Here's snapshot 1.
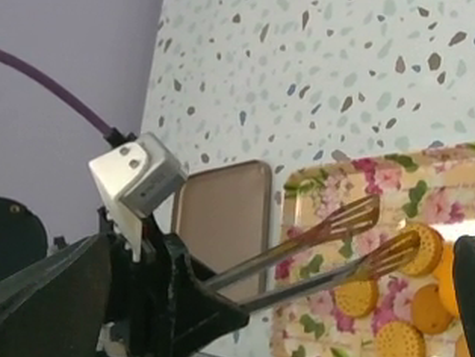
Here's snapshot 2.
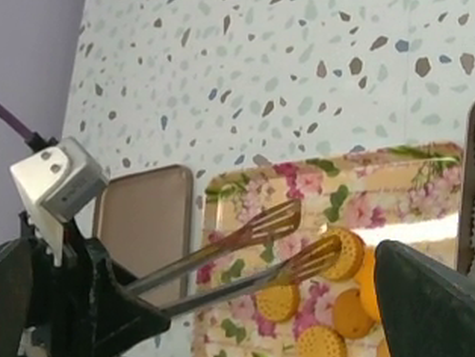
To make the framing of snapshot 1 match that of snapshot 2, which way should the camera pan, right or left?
Right
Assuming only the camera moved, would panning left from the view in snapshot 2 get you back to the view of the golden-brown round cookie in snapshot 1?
Yes
